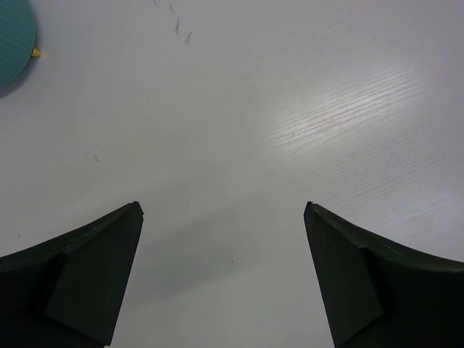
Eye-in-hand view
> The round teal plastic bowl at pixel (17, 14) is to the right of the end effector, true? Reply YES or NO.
NO
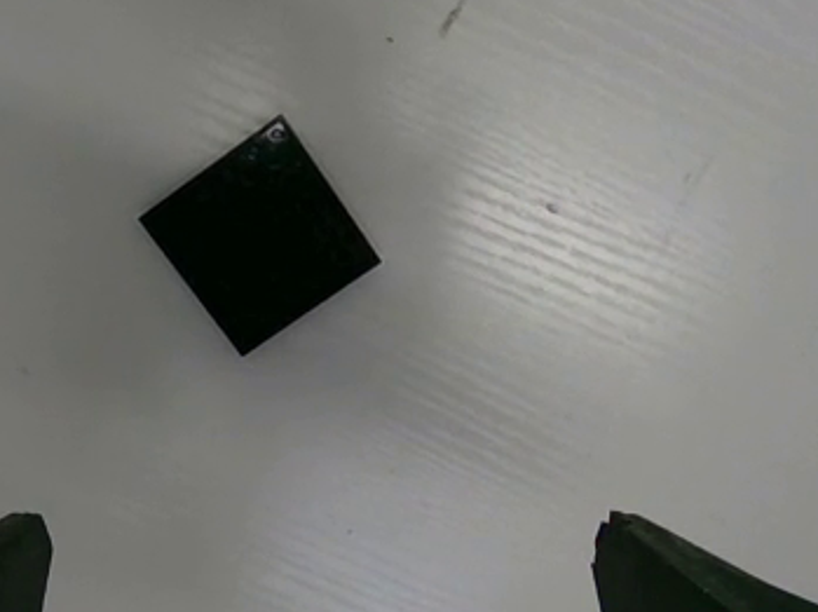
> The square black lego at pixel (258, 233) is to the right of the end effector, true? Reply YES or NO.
NO
